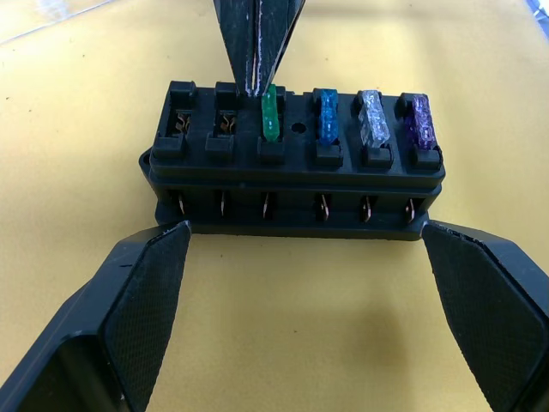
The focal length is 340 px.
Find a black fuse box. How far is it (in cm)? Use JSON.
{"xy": [210, 166], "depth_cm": 9.8}
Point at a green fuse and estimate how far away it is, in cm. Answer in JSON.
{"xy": [271, 128], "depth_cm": 10.2}
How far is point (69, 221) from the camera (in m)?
0.121
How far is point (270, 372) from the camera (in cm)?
9.7
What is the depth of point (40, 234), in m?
0.118
